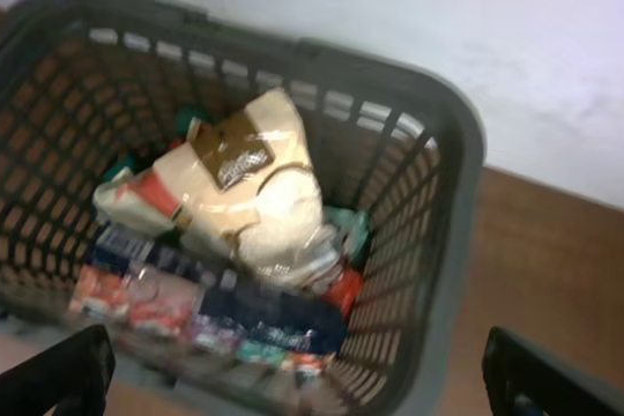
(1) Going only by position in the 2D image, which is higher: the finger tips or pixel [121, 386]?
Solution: the finger tips
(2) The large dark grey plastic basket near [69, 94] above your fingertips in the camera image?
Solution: yes
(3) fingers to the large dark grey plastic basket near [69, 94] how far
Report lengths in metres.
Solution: 0.426
